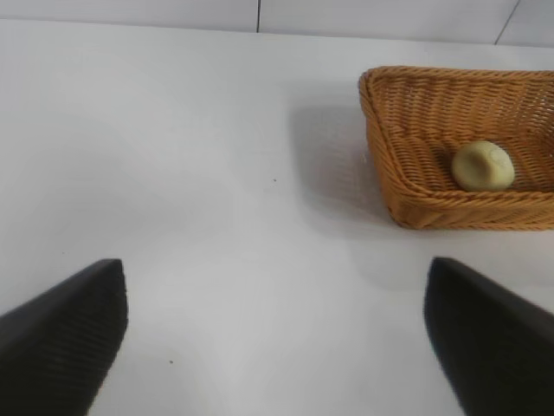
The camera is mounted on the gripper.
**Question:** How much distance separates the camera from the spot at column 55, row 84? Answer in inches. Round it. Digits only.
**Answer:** 22

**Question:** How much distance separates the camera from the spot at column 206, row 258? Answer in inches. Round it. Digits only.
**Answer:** 16

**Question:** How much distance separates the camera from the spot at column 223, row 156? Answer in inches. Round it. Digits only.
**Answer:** 20

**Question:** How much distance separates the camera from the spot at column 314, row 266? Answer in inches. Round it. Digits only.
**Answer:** 17

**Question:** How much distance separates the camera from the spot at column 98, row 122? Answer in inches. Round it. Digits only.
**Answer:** 20

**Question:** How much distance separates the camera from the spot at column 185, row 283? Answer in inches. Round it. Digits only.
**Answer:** 16

